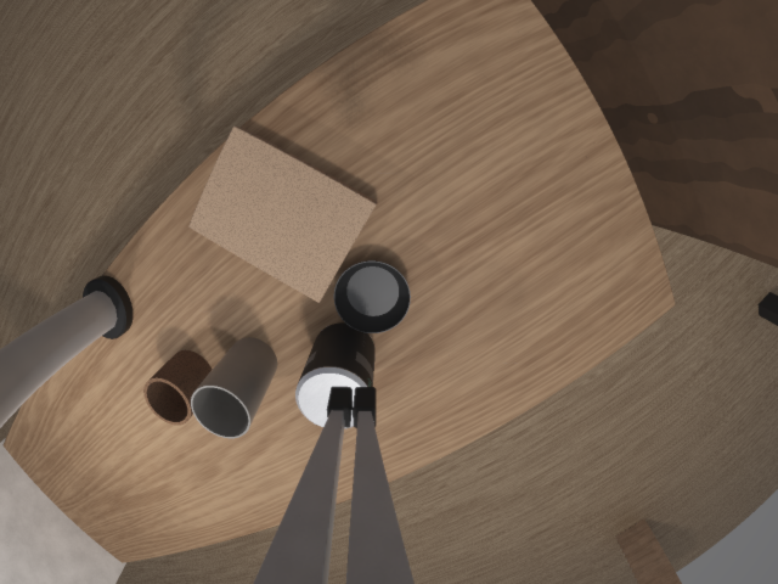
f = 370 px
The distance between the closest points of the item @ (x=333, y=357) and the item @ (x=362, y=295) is 0.4 cm.
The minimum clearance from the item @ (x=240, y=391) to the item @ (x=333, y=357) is 5.0 cm.
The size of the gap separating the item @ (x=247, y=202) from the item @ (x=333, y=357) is 3.6 cm.
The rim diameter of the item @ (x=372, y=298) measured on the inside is 8.0 cm.
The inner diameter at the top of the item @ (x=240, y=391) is 6.4 cm.
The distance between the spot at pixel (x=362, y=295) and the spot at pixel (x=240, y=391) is 17.0 cm.
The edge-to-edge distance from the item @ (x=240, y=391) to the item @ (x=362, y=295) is 10.7 cm.
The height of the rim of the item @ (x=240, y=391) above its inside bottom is 10.6 cm.
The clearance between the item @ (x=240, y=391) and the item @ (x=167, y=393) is 3.3 cm.
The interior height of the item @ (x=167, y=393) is 7.3 cm.
